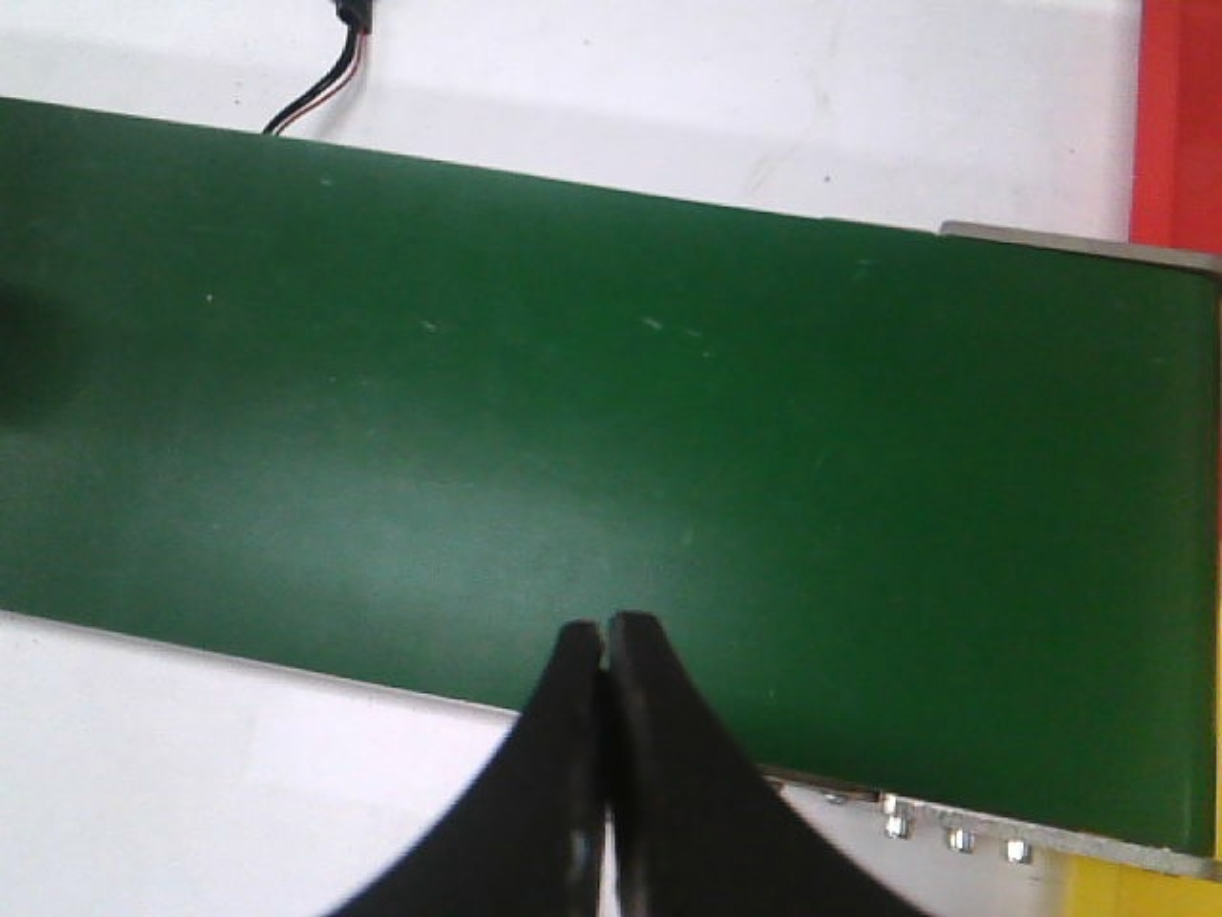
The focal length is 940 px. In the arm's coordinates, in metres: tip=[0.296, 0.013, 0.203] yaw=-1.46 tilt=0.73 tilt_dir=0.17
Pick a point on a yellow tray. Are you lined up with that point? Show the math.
Yellow tray: at (1142, 891)
Spot straight below the gripper: (653, 747)
Gap right in the picture ~ 0.138 m
Gap up in the picture ~ -0.037 m
Picture right, in the arm's axes = (cos(yaw), sin(yaw)) = (cos(-1.46), sin(-1.46)) = (0.111, -0.994)
Picture up, in the arm's axes = (-sin(yaw), cos(yaw)) = (0.994, 0.111)
Move = gap right * picture right + gap up * picture up = 0.138 * (0.111, -0.994) + (-0.037) * (0.994, 0.111) = (-0.021, -0.141) m
New position = tip + move = (0.296, 0.013) + (-0.021, -0.141) = (0.275, -0.128) m
Length of the move = sqrt((-0.021)**2 + (-0.141)**2) = 0.143 m
Lined up (within 0.02 m)? 0.143 >= 0.02, so no
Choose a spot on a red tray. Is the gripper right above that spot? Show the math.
Red tray: at (1184, 113)
Spot straight below the gripper: (653, 747)
Gap right in the picture ~ 0.201 m
Gap up in the picture ~ 0.222 m
Picture right, in the arm's axes = (cos(yaw), sin(yaw)) = (cos(-1.46), sin(-1.46)) = (0.111, -0.994)
Picture up, in the arm's axes = (-sin(yaw), cos(yaw)) = (0.994, 0.111)
Move = gap right * picture right + gap up * picture up = 0.201 * (0.111, -0.994) + 0.222 * (0.994, 0.111) = (0.243, -0.175) m
New position = tip + move = (0.296, 0.013) + (0.243, -0.175) = (0.539, -0.162) m
Length of the move = sqrt(0.243**2 + (-0.175)**2) = 0.299 m
Lined up (within 0.02 m)? 0.299 >= 0.02, so no
